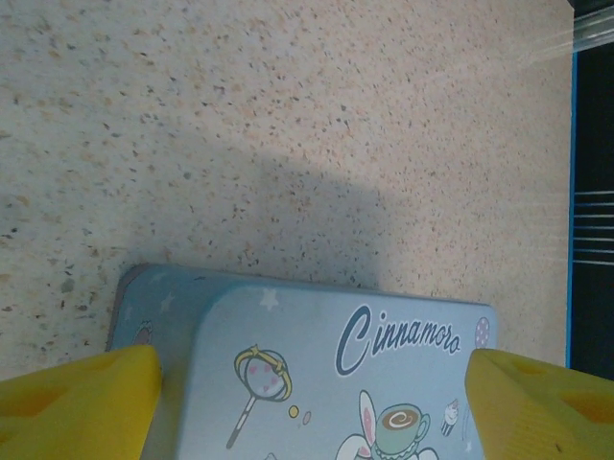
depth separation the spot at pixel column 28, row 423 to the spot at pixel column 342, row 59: 167 mm
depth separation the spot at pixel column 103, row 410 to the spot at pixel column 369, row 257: 176 mm
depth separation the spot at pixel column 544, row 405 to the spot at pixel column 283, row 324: 39 mm
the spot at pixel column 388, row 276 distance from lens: 260 mm
